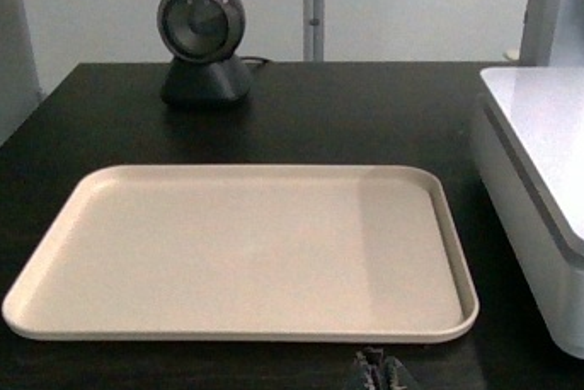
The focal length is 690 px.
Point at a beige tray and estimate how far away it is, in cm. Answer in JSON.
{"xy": [155, 252], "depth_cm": 50.2}
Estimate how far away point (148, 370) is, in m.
0.40
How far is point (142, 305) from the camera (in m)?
0.45
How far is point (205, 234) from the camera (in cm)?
52.4
